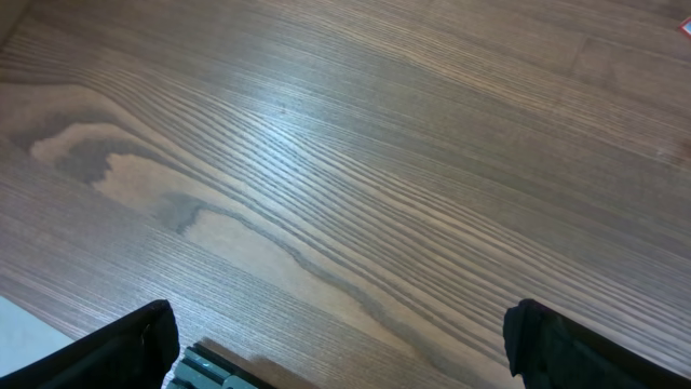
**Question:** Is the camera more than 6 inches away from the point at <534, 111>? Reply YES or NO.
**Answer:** YES

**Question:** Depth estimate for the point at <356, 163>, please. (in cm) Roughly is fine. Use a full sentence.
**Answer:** From the lens, the point at <356, 163> is about 37 centimeters away.

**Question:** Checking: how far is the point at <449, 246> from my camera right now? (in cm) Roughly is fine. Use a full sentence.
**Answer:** The camera sees the point at <449, 246> at a depth of 34 centimeters.

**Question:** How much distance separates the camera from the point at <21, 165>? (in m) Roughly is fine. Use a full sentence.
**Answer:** The range from the camera to the point at <21, 165> is 0.41 meters.

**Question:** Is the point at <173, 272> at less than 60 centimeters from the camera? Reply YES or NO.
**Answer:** YES

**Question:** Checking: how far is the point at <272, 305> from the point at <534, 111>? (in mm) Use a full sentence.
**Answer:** The vector from the point at <272, 305> to the point at <534, 111> has a length of 331 millimeters.

